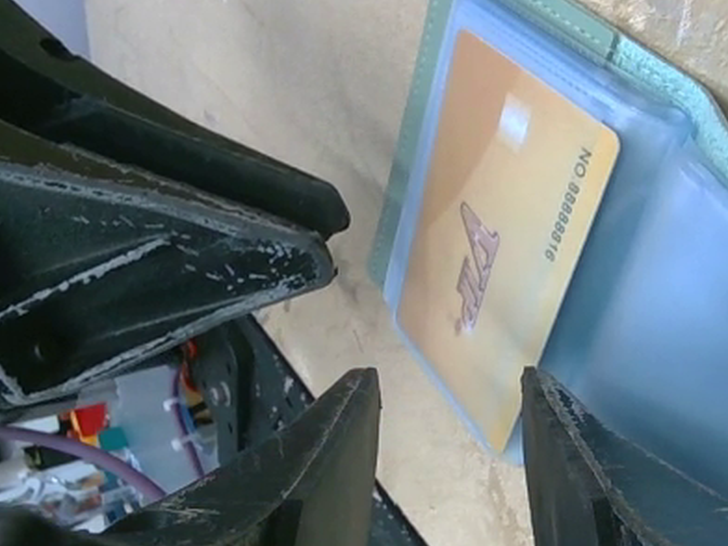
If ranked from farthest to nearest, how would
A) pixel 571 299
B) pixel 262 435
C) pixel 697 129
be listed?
pixel 262 435
pixel 571 299
pixel 697 129

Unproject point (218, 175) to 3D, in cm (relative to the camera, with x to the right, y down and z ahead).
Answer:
(-3.4, -2.3, 18.0)

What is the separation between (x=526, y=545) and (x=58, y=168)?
14.9 cm

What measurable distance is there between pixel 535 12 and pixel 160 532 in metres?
0.126

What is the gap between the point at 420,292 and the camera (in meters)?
0.192

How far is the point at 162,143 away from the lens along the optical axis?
7.05 inches

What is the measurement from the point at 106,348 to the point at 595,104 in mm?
125

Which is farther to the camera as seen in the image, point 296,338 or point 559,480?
point 296,338

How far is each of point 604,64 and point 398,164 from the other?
0.280ft

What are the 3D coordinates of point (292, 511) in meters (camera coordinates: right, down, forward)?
(-0.007, 0.025, 0.078)

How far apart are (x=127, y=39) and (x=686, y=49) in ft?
1.355

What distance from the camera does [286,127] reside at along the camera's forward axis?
0.282m

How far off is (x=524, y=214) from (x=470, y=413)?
5.8 centimetres

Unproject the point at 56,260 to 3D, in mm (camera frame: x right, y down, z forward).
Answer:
(-69, -3, 173)

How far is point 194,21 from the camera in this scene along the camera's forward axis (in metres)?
0.352

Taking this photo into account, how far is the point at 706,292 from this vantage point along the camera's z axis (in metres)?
0.113

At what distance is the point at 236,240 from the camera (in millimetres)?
167

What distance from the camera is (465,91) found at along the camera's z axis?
6.32 inches

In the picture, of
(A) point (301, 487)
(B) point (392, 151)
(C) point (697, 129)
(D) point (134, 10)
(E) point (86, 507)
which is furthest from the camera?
(E) point (86, 507)

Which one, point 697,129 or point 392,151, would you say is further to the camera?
point 392,151

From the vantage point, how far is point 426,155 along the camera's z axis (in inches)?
7.06

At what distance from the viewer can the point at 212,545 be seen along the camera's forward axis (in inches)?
2.42

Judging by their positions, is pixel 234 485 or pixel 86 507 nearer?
pixel 234 485
